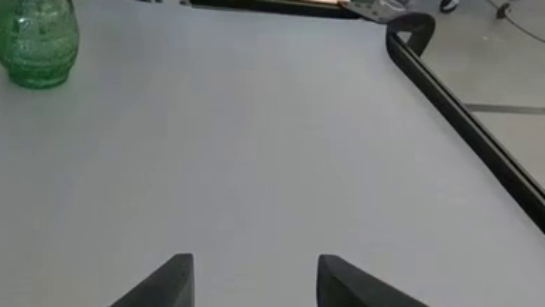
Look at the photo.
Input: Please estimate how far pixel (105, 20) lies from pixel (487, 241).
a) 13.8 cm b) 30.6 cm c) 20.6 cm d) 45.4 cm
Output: d
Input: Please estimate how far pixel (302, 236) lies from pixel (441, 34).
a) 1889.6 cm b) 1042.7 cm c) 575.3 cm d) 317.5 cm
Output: d
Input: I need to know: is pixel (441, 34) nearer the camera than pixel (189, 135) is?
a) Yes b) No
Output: b
